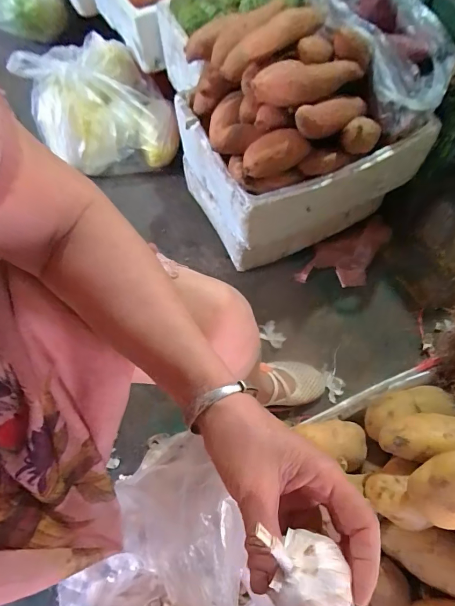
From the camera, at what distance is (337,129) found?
707mm

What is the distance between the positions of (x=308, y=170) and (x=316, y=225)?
0.552ft

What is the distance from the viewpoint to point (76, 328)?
34.4cm

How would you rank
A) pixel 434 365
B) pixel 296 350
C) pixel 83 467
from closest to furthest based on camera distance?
1. pixel 83 467
2. pixel 434 365
3. pixel 296 350

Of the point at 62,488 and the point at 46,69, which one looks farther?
the point at 46,69

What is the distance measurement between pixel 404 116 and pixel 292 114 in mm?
235

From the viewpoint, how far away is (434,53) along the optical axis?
712 mm

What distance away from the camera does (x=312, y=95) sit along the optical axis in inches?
25.89

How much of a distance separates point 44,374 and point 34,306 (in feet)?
0.21

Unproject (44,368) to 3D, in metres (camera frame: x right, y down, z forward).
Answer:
(-0.172, 0.066, 0.353)

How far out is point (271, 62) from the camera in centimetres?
65.1

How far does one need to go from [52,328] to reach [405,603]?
18.71 inches

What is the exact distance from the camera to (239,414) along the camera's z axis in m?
0.23

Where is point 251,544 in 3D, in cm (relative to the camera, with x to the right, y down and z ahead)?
(1.5, 14.7, 20.0)

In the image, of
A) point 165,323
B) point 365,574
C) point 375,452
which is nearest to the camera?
point 365,574

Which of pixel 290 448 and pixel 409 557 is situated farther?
pixel 409 557

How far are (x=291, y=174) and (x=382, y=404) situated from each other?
0.45 m

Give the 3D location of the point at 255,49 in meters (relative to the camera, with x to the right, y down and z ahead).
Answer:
(0.049, -0.383, 0.654)

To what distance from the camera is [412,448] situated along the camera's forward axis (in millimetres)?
367

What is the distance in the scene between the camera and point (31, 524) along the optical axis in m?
0.34

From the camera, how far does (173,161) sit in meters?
1.03

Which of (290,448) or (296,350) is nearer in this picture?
(290,448)

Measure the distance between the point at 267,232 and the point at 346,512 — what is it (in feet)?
2.14
